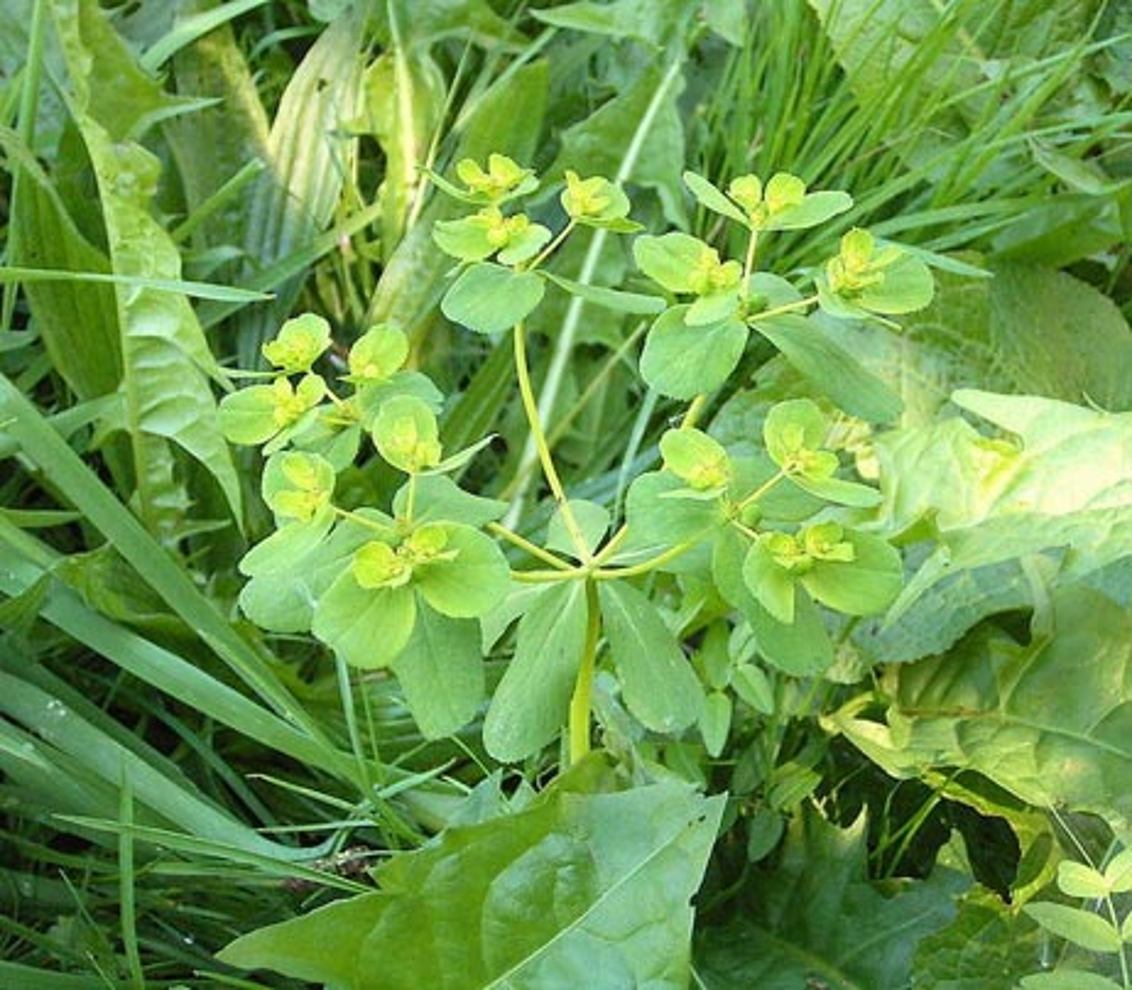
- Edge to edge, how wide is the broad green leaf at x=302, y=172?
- About 0.025 meters
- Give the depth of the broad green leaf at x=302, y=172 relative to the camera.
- About 0.474 meters
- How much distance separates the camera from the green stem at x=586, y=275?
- About 0.465 meters
